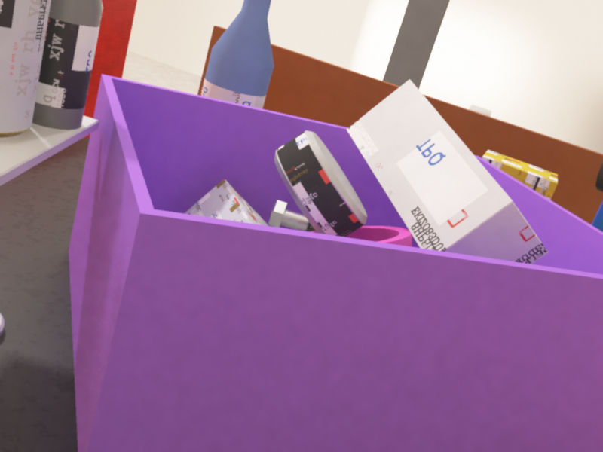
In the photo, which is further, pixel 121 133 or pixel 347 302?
pixel 121 133

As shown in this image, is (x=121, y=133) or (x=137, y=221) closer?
(x=137, y=221)

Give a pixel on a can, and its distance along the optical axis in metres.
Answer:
(319, 186), 0.484 metres

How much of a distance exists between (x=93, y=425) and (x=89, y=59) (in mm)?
246

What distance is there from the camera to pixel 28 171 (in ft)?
2.598

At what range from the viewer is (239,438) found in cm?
40.6

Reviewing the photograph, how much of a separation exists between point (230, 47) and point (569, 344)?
1.645 ft

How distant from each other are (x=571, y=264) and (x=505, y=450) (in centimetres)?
18.5

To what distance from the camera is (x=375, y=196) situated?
2.343ft

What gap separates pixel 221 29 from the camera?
1272mm

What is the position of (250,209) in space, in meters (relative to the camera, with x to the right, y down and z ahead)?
(-0.047, -0.016, 0.627)

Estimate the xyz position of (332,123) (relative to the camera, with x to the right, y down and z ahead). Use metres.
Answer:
(0.058, -0.190, 1.258)

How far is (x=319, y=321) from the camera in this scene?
38.9 centimetres

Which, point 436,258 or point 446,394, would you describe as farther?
point 446,394

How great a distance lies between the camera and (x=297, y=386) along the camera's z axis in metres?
0.404

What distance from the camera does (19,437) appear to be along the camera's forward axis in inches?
15.97

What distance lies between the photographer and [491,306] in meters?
0.426

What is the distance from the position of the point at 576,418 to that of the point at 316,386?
219 millimetres
